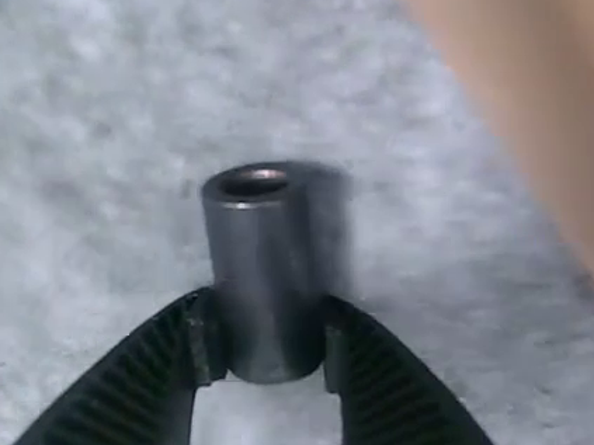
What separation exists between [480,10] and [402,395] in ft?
0.20

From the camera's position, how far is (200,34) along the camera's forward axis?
100 millimetres

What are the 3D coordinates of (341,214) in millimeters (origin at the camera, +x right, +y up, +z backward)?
(8, 2, -115)

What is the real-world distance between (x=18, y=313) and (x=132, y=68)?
0.05 m

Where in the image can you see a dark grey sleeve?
[259, 263]

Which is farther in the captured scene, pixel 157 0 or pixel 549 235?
pixel 549 235

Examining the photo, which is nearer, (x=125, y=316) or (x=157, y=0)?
(x=157, y=0)

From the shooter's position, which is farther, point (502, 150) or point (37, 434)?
point (502, 150)

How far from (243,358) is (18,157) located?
0.05 m

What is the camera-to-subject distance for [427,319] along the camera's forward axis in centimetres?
12.6

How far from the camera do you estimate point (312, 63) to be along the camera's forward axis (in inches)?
4.07

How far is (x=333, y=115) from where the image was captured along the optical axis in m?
0.11

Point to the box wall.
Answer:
[541,75]

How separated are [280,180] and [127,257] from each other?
0.03 metres

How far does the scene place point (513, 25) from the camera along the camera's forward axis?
102 millimetres

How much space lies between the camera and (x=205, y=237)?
0.12 meters

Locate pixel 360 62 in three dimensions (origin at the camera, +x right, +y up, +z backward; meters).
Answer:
(0.010, 0.027, -0.104)

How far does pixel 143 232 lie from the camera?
114 millimetres

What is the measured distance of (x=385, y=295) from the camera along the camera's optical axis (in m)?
0.12
